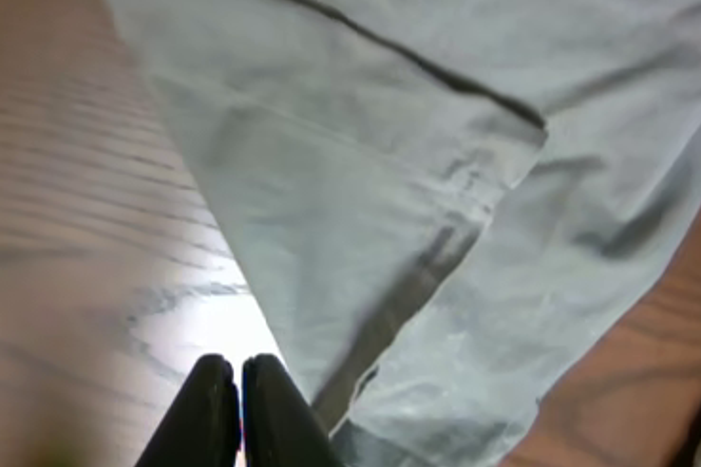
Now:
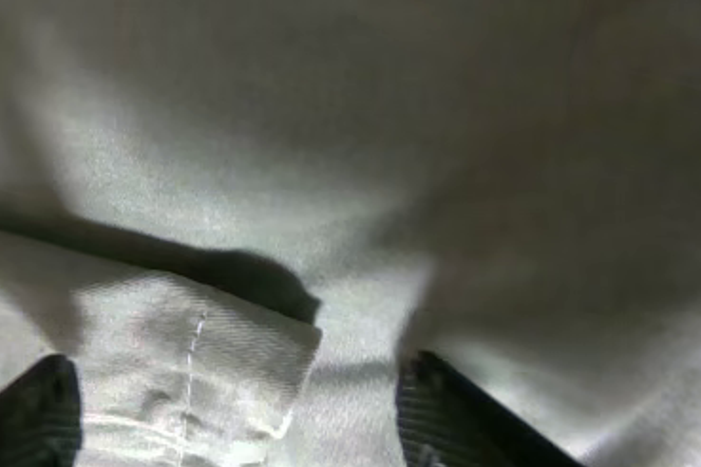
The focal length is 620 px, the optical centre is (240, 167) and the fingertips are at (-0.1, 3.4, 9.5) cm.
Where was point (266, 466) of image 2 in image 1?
[493, 211]
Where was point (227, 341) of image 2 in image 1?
[507, 136]
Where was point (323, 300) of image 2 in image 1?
[549, 122]
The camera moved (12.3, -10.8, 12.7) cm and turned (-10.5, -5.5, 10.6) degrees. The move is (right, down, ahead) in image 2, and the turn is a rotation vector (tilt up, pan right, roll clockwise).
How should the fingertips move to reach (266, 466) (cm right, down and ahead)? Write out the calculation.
In image 1: (493, 211)
Lens distortion: small
Corrected for the turn = (493, 211) rotated by (10.5, 5.5, -10.6) degrees = (562, 41)
Disparity in y = 41 - 466 = -425 px
Pixels from centre = 41 - 167 = -126 px
Depth = (focal length * move down - pixels from centre * move ahead) / disparity = (620 * (-10.8) - (-126) * 12.7) / (-425) = (-6696 - (-1600.2)) / (-425) = -5095.8 / (-425) = 12.0 cm
Right of the camera = (x - centre x) * depth / focal length = (266 - 240) * 12.0 / 620 = 0.5 cm
Down from the camera = (y - centre y) * depth / focal length = (466 - 167) * 12.0 / 620 = 5.8 cm
Offset = (right, down, depth) - fingertips = (0.5, 5.8, 12.0) - (-0.1, 3.4, 9.5) = (0.6, 2.4, 2.5) cm
Between the fingers? no
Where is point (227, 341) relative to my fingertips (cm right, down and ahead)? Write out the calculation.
In image 1: (507, 136)
Lens distortion: small
Corrected for the turn = (507, 136) rotated by (10.5, 5.5, -10.6) degrees = (569, -43)
Disparity in y = -43 - 341 = -384 px
Pixels from centre = -43 - 167 = -210 px
Depth = (focal length * move down - pixels from centre * move ahead) / disparity = (620 * (-10.8) - (-210) * 12.7) / (-384) = (-6696 - (-2667)) / (-384) = -4029 / (-384) = 10.5 cm
Right of the camera = (x - centre x) * depth / focal length = (227 - 240) * 10.5 / 620 = -0.2 cm
Down from the camera = (y - centre y) * depth / focal length = (341 - 167) * 10.5 / 620 = 2.9 cm
Offset = (right, down, depth) - fingertips = (-0.2, 2.9, 10.5) - (-0.1, 3.4, 9.5) = (-0.1, -0.5, 1.0) cm
Between the fingers? maybe
